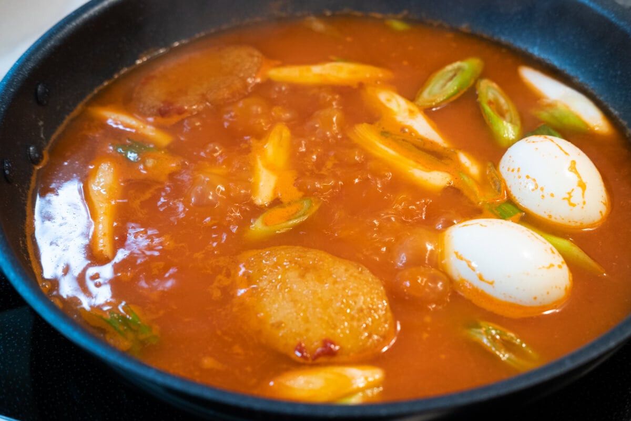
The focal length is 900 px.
- What is the depth value of the spot at [311, 155]?
- 42 cm
- The scallion ring at [448, 82] or the white peeled egg at [505, 267]: which one is farther away from the camera?
- the scallion ring
- So how far away from us is the sliced green onion at [566, 99] in this picture?
- 45 cm
- I need to know: is the spot at [485, 35] nearer the camera than the round brown fish cake at [313, 304] is? Reply YES or NO.
- NO
